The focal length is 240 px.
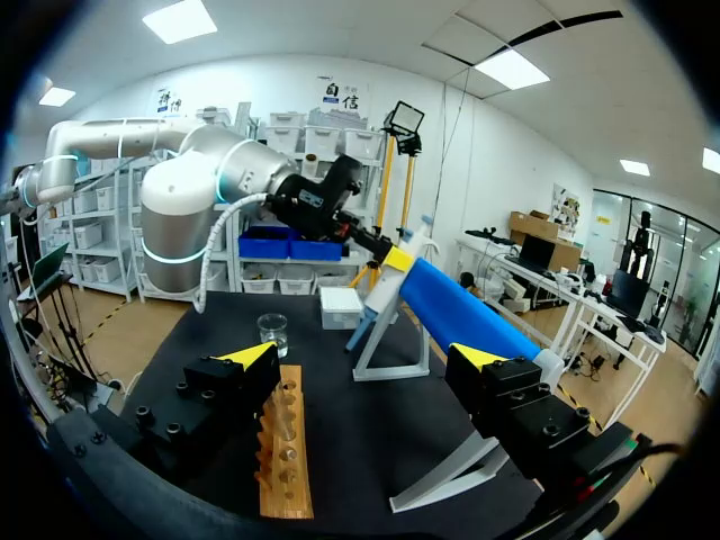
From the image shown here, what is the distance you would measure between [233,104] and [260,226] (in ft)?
4.498

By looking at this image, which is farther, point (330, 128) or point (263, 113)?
point (263, 113)

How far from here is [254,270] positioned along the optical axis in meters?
2.047

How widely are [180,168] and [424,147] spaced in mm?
2585

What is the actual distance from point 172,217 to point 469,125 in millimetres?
3121

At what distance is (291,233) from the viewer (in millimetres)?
2209

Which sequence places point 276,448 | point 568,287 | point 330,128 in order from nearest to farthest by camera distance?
1. point 276,448
2. point 568,287
3. point 330,128

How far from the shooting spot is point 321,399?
14.99 inches

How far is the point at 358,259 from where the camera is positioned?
2052 mm

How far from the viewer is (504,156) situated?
2605mm

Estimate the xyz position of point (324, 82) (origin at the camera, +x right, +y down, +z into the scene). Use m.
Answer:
(-0.413, -1.845, 1.891)

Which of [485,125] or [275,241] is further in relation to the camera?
[485,125]

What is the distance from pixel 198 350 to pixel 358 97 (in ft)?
8.249

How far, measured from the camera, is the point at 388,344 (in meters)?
0.575

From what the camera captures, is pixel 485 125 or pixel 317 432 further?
pixel 485 125

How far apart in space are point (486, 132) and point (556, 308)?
2679mm

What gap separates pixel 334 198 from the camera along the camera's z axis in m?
0.273

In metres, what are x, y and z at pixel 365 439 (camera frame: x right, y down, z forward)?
(0.000, 0.283, 0.305)

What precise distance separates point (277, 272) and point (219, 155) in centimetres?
196.7

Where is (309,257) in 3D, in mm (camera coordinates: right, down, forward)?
(-434, -48, 1844)

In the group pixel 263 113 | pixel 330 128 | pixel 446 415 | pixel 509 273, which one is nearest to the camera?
pixel 446 415

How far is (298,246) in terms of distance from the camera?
1798 mm

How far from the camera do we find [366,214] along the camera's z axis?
6.295ft
